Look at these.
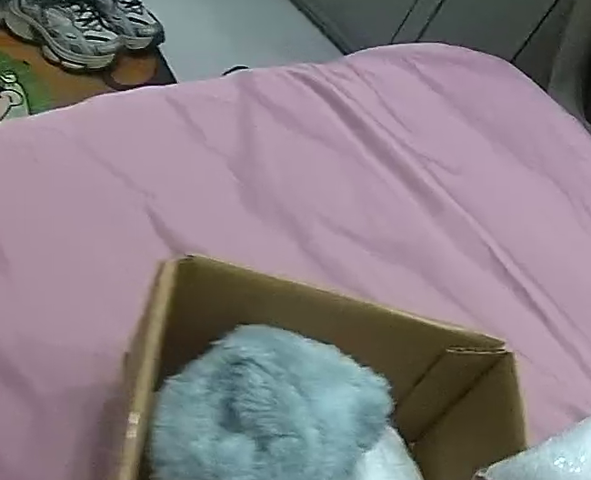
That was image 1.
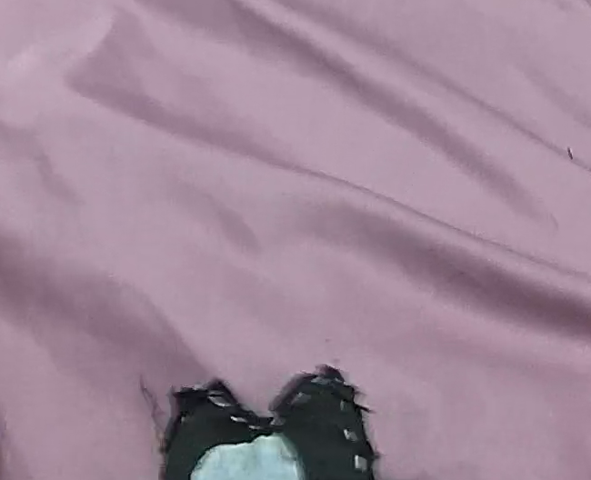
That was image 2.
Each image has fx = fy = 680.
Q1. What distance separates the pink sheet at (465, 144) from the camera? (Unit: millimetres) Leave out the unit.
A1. 221

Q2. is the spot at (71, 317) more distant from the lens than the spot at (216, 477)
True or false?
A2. true

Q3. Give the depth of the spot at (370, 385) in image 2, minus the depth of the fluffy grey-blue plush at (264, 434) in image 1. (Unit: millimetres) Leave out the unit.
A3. -66

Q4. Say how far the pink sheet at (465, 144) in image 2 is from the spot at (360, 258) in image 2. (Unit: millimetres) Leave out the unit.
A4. 62

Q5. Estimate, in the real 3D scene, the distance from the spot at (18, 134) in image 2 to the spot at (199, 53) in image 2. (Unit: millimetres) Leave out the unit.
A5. 73

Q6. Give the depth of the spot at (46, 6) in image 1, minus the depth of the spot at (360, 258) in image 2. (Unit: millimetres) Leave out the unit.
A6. 896

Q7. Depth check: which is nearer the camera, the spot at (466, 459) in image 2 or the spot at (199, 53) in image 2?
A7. spot at (466, 459) in image 2

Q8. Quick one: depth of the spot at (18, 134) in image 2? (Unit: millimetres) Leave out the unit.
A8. 216

